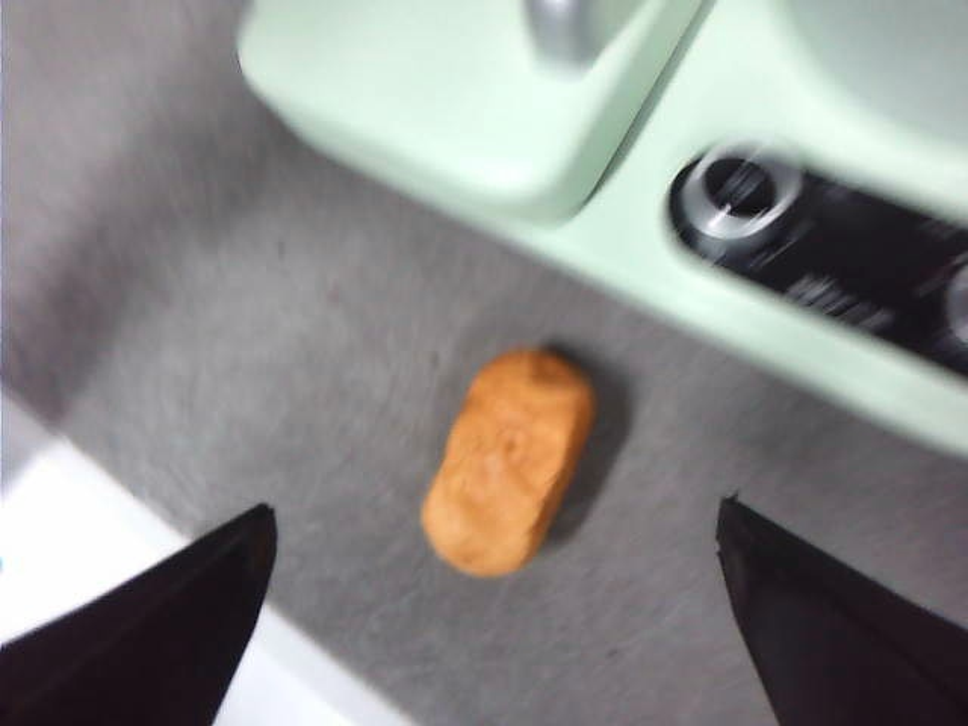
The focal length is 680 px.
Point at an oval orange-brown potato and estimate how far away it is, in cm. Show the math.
Pixel: (510, 462)
Edges: (465, 573), (550, 351)
Span in pixels = sqrt((550 - 465)^2 + (573 - 351)^2) = 238 px
Physical span ≈ 9.4 cm
Depth = focal length * physical span / span in pixels = 680 * 9.4 / 238 = 26.9 cm
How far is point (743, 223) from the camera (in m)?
0.219
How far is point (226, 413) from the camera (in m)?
0.352
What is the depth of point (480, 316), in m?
0.322
